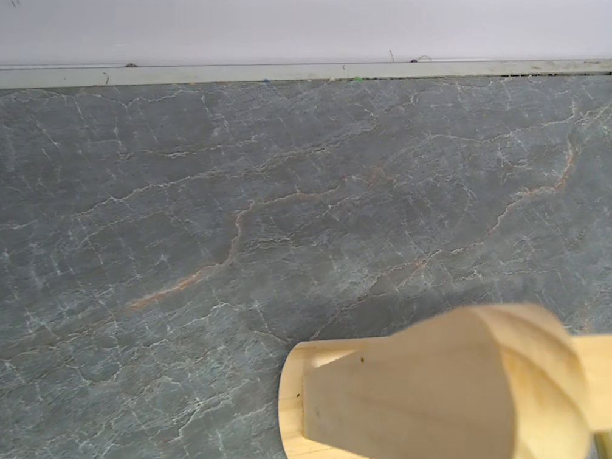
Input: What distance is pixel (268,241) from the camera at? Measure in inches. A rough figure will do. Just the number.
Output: 15
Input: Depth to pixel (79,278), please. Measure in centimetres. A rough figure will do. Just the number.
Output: 34
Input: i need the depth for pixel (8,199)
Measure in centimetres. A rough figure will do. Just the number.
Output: 37
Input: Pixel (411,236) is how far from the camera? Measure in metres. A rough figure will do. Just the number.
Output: 0.38
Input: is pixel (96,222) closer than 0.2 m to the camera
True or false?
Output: false
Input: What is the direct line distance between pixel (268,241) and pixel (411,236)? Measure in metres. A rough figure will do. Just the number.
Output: 0.13
